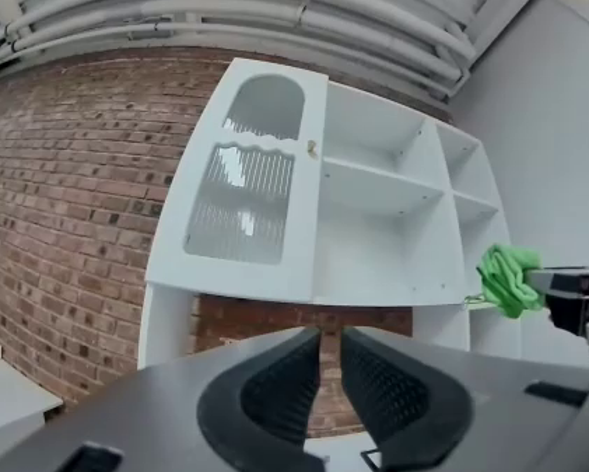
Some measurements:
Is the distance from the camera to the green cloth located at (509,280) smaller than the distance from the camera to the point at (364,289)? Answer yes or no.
Yes.
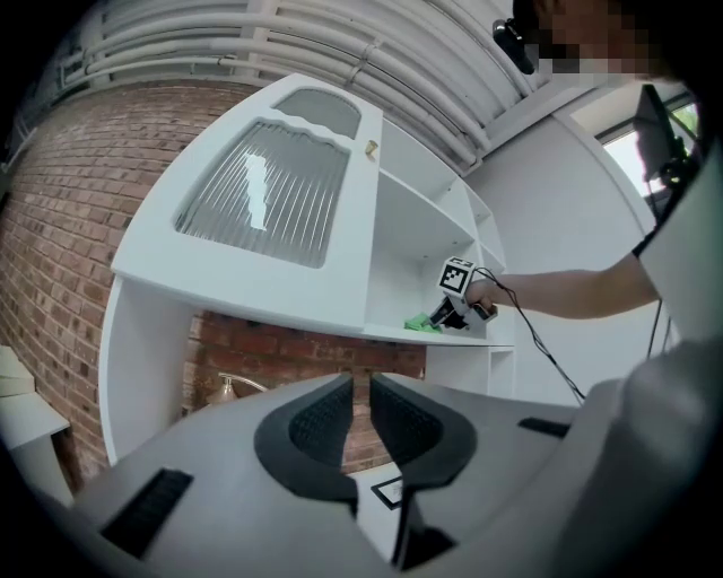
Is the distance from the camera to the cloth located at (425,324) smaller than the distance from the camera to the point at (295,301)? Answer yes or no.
No.
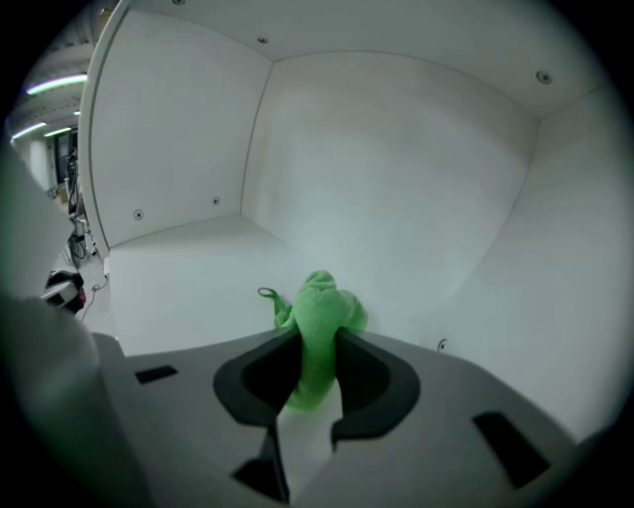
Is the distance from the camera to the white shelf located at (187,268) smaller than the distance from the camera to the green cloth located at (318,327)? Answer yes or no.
No.
